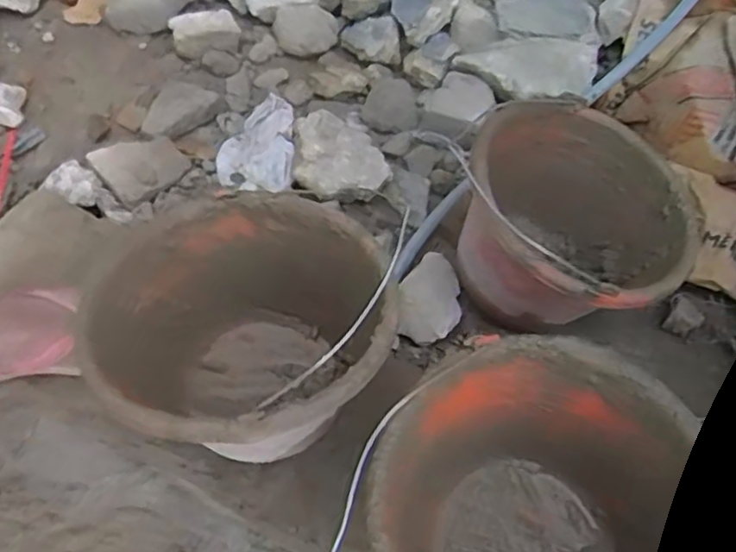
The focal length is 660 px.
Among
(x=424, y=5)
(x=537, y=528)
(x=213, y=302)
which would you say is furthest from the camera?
(x=424, y=5)

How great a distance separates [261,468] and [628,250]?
0.454 metres

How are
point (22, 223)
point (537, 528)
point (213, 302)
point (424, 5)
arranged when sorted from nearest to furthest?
point (537, 528) → point (213, 302) → point (22, 223) → point (424, 5)

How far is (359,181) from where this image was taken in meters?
0.816

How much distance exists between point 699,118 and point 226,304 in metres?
0.644

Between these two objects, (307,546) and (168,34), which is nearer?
(307,546)

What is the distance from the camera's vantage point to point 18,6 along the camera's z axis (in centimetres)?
102.0

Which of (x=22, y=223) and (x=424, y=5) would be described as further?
(x=424, y=5)

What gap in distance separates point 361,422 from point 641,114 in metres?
0.559

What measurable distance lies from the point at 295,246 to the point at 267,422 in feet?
0.650

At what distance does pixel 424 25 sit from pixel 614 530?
0.698 meters

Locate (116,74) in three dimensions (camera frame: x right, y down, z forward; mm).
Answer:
(-367, -294, 958)

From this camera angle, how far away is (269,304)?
672 millimetres

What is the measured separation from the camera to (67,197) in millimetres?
811

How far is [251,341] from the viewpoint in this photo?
66.8 cm

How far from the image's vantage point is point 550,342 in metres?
0.500

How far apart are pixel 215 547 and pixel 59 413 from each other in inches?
7.98

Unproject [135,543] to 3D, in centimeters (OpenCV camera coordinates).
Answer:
(-21.2, 24.4, 59.8)

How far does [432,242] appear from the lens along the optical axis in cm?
81.4

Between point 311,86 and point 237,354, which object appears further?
point 311,86

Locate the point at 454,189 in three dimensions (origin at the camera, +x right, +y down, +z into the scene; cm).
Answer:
(10.8, -10.8, 81.8)

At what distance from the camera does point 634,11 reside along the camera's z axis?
93.4cm

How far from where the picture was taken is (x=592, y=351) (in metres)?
0.493
